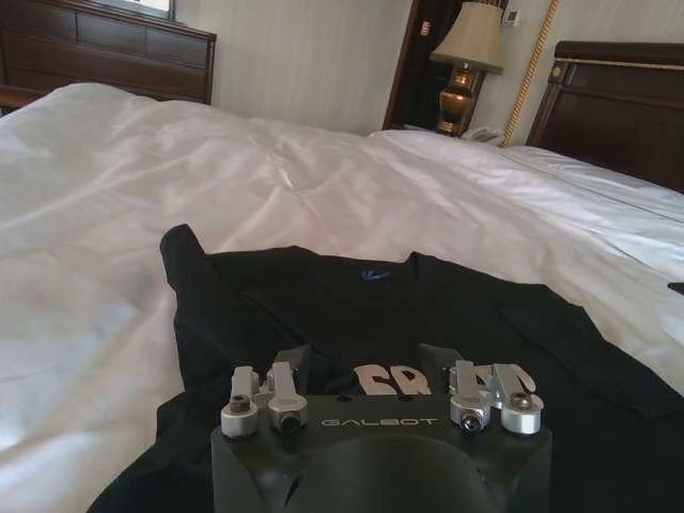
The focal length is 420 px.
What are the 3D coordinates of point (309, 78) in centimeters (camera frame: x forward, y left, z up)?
(341.6, 28.4, 149.0)

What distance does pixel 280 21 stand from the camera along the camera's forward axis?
10.369ft

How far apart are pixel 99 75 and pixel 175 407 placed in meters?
2.92

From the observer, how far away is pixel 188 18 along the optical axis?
115.62 inches

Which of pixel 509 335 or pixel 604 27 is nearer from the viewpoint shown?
pixel 509 335

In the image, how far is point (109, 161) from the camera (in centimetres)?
68.0

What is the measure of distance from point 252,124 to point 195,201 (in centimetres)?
82.5

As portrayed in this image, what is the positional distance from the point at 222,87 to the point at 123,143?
2707 millimetres

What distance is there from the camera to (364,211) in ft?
2.34

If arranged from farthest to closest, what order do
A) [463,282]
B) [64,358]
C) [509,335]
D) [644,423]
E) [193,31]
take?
[193,31]
[463,282]
[509,335]
[644,423]
[64,358]

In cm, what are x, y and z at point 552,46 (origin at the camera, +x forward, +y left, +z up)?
(222.0, -110.2, 114.3)

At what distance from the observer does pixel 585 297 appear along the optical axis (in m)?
0.60

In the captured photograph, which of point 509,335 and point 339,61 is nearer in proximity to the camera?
point 509,335

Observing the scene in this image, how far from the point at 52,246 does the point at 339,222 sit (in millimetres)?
364

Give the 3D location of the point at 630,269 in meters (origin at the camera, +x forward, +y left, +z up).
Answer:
(0.711, -0.485, -0.014)

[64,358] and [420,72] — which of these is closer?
[64,358]

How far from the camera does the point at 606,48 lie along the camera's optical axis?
6.219 ft

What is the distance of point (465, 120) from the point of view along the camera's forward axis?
264.8 cm

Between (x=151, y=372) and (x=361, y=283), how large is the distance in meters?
0.23

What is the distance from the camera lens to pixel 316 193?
744mm

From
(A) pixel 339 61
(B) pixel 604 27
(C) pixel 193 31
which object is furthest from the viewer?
(A) pixel 339 61

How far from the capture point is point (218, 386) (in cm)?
26.1

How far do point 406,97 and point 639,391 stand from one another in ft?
11.84
